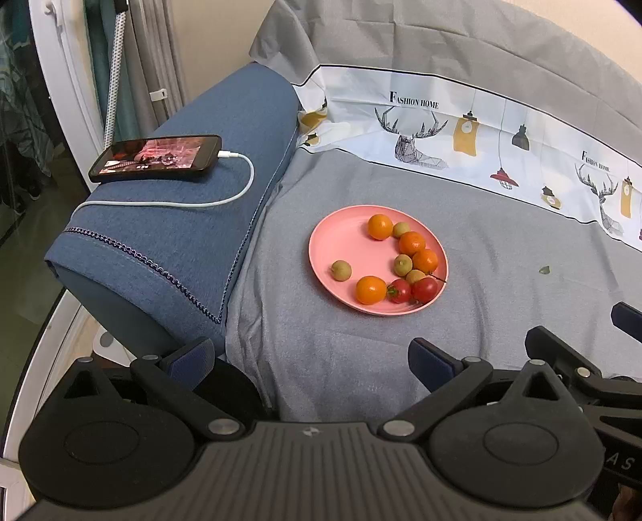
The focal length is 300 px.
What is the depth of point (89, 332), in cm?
83.9
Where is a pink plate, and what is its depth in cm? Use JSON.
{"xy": [340, 237], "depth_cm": 44.5}
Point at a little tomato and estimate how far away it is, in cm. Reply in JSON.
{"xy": [400, 291], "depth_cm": 36.8}
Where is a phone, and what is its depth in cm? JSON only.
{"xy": [175, 156], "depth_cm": 29.7}
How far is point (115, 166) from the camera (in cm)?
28.2
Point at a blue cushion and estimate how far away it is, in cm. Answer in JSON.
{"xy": [172, 263], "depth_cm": 25.4}
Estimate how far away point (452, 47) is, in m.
0.50
